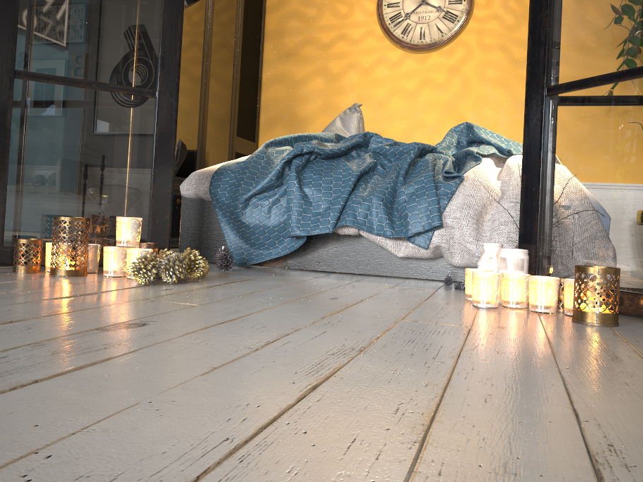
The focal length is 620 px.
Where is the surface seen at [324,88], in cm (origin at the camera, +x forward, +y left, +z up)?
(493, -2, 122)

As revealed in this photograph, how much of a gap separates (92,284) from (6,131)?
68cm

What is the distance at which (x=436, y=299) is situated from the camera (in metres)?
1.90

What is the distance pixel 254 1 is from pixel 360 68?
992mm

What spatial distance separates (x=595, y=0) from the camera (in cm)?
177

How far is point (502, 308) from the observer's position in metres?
1.78

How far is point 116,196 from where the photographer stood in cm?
225

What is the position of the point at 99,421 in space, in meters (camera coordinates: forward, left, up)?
(0.63, 0.22, -0.18)

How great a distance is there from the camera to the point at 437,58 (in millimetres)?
4668

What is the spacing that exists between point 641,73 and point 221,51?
10.7 feet

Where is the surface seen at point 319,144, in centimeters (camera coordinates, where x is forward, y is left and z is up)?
(270, 1, 42)

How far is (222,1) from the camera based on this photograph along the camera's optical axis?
4296 mm

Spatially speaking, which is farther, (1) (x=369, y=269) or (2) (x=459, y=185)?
(1) (x=369, y=269)

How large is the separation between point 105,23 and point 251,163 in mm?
854

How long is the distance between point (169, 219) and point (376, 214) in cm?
81

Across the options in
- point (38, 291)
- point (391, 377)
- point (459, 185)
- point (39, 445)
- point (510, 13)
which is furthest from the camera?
point (510, 13)

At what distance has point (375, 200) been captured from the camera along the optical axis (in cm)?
251

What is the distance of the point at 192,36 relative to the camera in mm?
3931

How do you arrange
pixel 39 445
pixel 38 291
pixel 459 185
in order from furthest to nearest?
pixel 459 185, pixel 38 291, pixel 39 445

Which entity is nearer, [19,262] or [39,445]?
[39,445]

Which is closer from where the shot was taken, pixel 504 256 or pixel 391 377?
pixel 391 377

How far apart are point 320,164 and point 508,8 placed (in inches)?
105

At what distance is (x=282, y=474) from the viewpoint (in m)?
0.53
